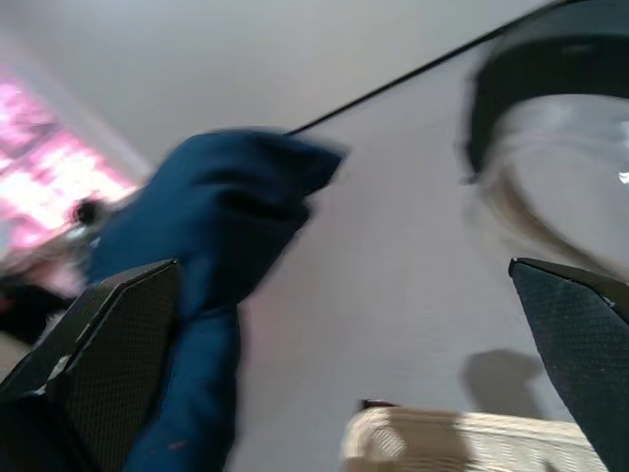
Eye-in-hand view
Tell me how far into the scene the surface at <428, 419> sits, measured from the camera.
0.37m, roughly.
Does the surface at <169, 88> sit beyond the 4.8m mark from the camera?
No
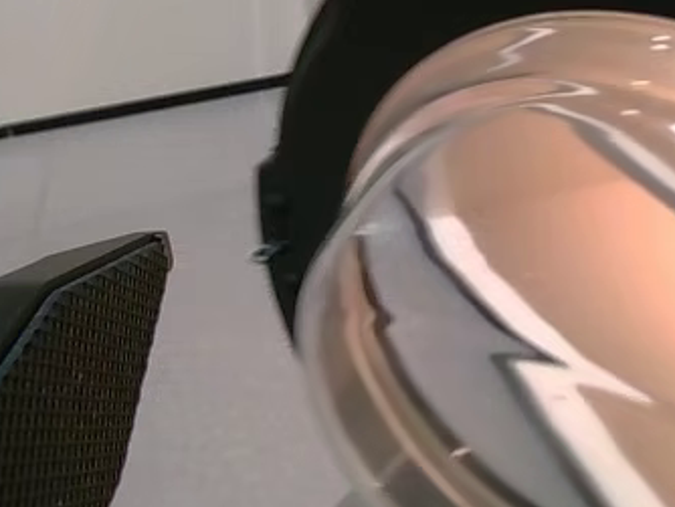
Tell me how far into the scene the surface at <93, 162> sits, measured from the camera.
1.64m, roughly.
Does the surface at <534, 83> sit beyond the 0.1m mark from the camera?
Yes
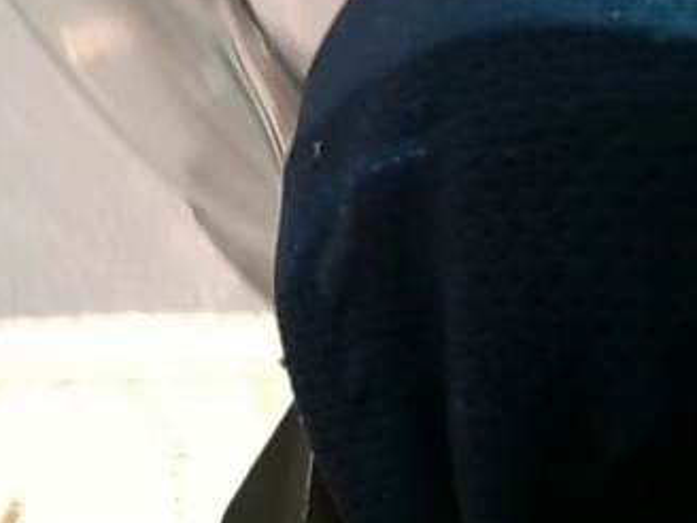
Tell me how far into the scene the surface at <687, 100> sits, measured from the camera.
0.05m, roughly.
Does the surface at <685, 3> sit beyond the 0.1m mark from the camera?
No
